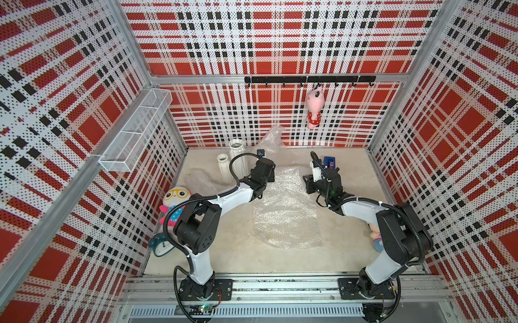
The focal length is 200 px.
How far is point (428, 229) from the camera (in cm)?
83.9
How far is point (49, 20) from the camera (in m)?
0.516
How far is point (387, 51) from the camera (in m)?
0.843
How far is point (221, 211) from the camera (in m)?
0.504
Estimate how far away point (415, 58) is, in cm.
86.5
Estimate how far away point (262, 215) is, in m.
0.916
